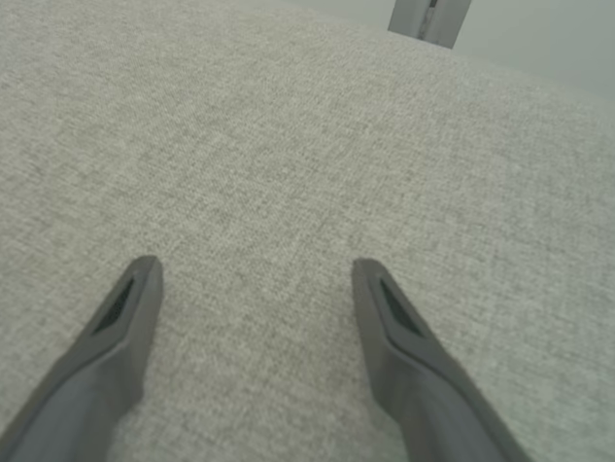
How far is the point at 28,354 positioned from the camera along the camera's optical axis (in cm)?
8.5

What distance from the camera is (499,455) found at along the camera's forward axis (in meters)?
0.066

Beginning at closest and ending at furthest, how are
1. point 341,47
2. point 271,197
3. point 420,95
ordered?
point 271,197, point 420,95, point 341,47

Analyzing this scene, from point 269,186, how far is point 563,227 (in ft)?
0.270

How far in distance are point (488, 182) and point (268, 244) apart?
7.5 centimetres

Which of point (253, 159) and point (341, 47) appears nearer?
point (253, 159)

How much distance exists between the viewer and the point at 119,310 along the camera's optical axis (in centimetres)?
8.7

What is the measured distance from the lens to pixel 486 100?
199 mm

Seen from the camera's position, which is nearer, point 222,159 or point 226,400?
point 226,400

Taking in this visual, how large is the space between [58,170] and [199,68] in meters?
0.077

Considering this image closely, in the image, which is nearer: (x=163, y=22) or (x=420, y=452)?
(x=420, y=452)

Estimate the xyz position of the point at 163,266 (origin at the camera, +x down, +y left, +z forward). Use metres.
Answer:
(0.008, 0.031, 0.102)

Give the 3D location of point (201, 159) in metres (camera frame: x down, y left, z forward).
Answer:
(-0.021, 0.031, 0.136)

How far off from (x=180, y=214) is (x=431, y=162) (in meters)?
0.081

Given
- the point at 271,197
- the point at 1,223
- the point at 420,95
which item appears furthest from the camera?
the point at 420,95

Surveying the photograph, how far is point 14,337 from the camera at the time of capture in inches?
3.43

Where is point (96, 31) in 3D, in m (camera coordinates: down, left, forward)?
(-0.083, 0.087, 0.188)

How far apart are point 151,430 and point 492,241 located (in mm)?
96

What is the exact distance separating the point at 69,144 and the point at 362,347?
0.327 feet

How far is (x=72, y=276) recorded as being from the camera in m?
0.100

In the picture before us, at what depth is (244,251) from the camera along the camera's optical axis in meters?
0.114

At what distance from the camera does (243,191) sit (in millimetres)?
129

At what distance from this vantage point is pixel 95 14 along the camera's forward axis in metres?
0.203
